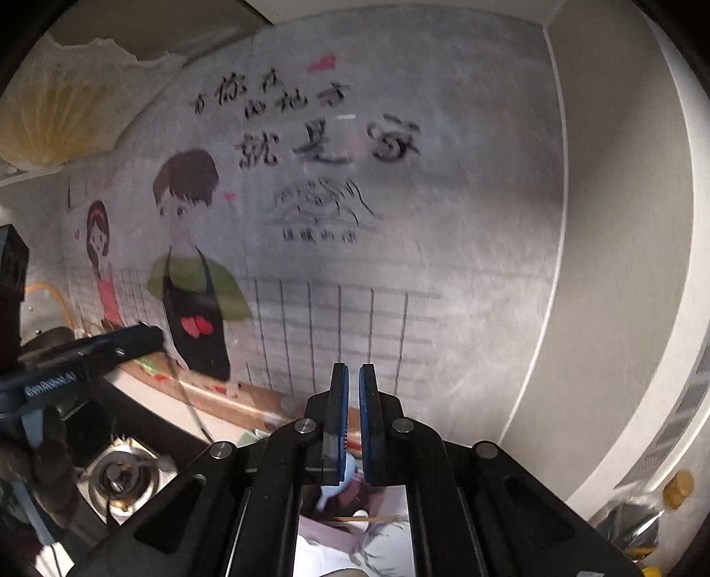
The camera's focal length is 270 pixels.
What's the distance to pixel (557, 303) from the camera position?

25.7 cm

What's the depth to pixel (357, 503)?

26.0 cm

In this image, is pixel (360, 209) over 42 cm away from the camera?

Nope

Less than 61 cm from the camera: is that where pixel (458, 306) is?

Yep

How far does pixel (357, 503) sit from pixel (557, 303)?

33.4 cm

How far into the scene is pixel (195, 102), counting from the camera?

28.3 cm

